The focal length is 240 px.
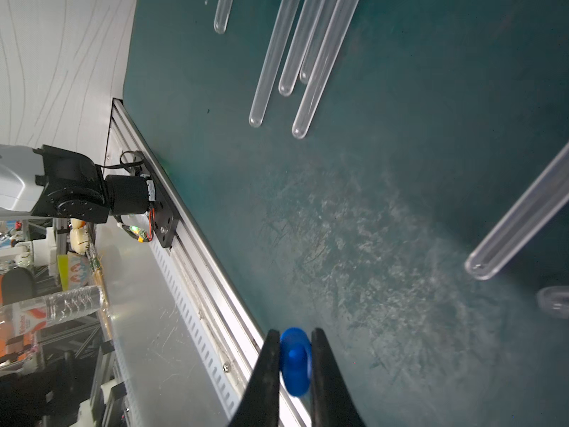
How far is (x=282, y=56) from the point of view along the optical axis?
232 mm

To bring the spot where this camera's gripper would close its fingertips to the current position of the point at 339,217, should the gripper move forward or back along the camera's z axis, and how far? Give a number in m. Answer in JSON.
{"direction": "forward", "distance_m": 0.102}

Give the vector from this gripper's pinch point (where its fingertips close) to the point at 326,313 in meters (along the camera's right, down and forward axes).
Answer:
(0.034, 0.033, 0.113)

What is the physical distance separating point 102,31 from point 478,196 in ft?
2.241

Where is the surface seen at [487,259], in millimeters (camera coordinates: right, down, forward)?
(118, 25, 136)

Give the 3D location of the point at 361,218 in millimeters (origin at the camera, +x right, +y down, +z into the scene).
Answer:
(60, 3, 186)

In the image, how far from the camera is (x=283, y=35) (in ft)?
0.757

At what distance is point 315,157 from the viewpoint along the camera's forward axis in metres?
0.212

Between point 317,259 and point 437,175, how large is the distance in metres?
0.111

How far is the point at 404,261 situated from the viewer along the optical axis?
0.544 ft

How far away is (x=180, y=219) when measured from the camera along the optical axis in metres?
0.376

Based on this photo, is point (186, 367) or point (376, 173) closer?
point (376, 173)

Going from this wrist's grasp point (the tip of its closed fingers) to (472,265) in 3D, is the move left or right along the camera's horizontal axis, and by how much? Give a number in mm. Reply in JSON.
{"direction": "right", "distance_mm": 109}

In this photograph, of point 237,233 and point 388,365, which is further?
point 237,233

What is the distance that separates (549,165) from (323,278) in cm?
15.6

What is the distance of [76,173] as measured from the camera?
32.9 centimetres

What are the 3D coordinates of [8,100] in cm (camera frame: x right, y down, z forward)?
(-52.4, -19.9, 46.6)

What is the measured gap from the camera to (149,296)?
46.1 cm

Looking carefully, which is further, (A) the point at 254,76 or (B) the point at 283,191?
(A) the point at 254,76

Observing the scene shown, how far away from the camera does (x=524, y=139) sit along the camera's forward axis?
0.407ft

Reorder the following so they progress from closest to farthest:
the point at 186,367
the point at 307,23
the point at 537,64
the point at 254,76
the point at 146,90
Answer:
the point at 537,64 → the point at 307,23 → the point at 254,76 → the point at 186,367 → the point at 146,90

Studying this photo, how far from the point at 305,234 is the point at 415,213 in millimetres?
94

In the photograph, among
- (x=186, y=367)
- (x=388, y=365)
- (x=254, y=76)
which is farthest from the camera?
(x=186, y=367)

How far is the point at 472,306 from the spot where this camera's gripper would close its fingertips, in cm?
11.9

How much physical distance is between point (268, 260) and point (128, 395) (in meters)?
0.562

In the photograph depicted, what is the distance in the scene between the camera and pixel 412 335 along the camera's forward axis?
165mm

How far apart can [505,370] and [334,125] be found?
0.606 ft
